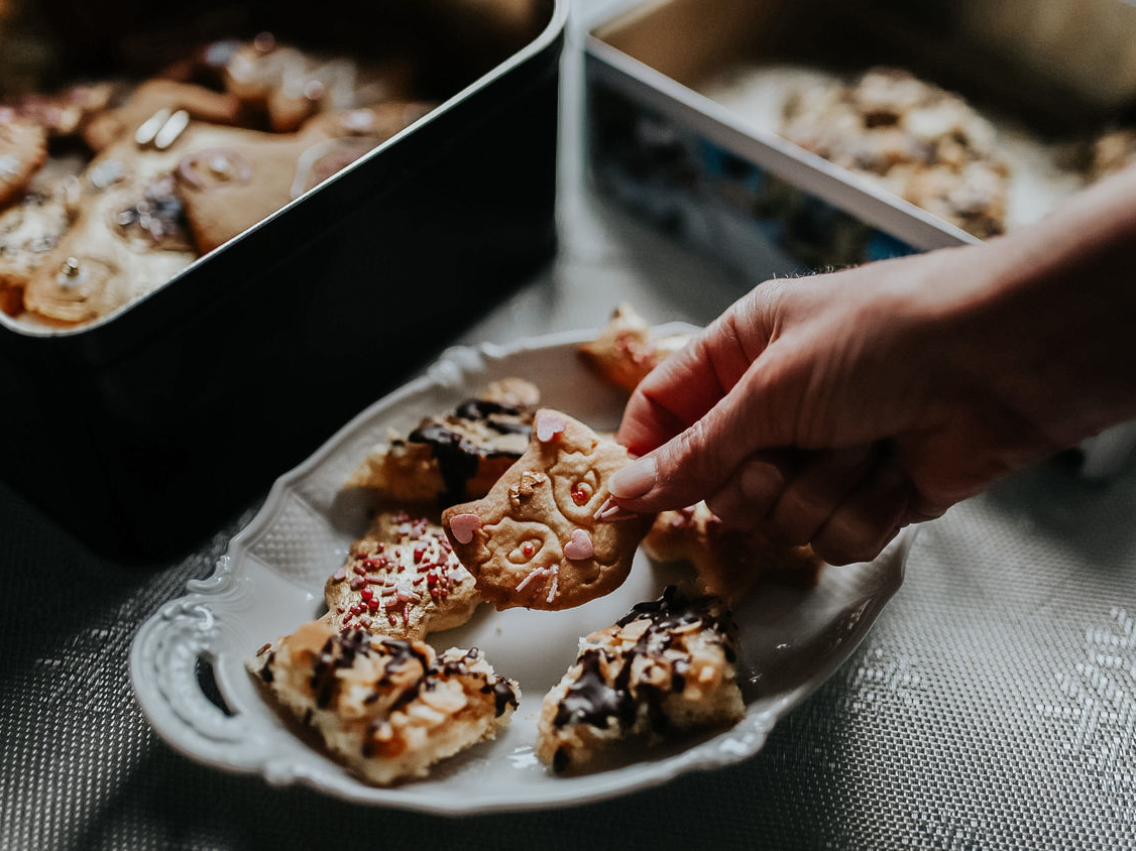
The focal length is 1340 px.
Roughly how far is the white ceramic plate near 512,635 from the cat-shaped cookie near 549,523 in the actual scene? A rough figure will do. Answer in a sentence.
The distance separating the white ceramic plate near 512,635 and the cat-shaped cookie near 549,523 is roughly 42 millimeters.
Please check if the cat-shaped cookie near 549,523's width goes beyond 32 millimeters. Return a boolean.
true
